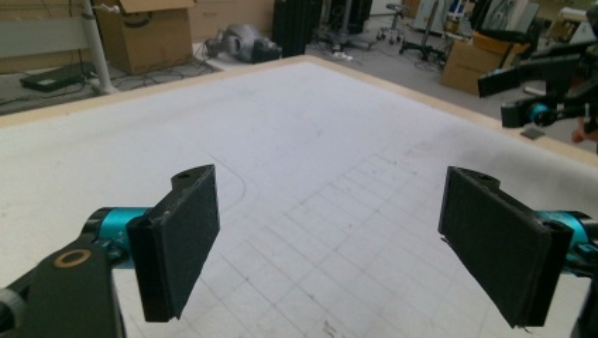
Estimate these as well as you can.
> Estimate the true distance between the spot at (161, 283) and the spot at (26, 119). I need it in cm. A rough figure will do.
About 36 centimetres, straight-line.
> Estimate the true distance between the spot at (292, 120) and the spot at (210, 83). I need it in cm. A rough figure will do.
About 15 centimetres, straight-line.
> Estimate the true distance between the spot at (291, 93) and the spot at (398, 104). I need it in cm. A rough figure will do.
About 16 centimetres, straight-line.
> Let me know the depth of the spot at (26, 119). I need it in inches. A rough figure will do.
12 inches, roughly.
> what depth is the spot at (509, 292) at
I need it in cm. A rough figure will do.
About 7 centimetres.
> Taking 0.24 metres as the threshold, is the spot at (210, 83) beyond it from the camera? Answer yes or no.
yes
